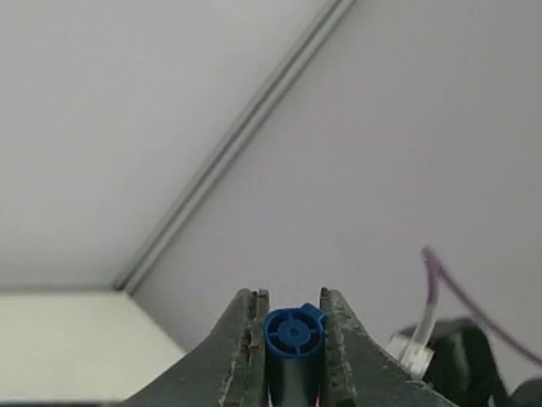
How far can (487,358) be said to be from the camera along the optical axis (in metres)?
0.41

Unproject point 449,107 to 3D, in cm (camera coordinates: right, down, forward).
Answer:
(24.7, -13.2, 82.0)

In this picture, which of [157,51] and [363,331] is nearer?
[363,331]

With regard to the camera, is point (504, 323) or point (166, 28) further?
point (504, 323)

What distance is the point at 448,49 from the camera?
0.83 meters

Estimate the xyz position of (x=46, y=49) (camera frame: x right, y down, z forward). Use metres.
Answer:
(-0.213, -0.146, 0.582)

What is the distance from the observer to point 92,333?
0.76 m

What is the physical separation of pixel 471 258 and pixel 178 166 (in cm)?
43.5

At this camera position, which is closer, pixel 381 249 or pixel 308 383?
pixel 308 383

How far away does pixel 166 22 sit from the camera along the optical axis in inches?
26.90

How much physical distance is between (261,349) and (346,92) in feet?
2.65

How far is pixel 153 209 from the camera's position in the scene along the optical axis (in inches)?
35.72

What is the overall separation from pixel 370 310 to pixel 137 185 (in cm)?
36.7

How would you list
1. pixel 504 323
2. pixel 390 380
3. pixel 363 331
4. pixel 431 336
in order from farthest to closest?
pixel 504 323 > pixel 431 336 > pixel 363 331 > pixel 390 380

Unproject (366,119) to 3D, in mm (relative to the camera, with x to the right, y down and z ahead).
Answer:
(138, -120, 865)

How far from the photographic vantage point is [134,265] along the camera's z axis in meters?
0.96

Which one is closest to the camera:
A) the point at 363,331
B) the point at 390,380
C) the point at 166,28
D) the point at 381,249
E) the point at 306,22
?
the point at 390,380

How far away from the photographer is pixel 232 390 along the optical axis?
8.2cm

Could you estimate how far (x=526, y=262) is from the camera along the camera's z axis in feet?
2.47

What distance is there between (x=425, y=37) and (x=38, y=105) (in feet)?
1.73

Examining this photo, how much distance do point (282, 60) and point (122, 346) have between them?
0.47 meters

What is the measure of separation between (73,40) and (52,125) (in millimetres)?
100

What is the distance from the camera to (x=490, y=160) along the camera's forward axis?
789 millimetres
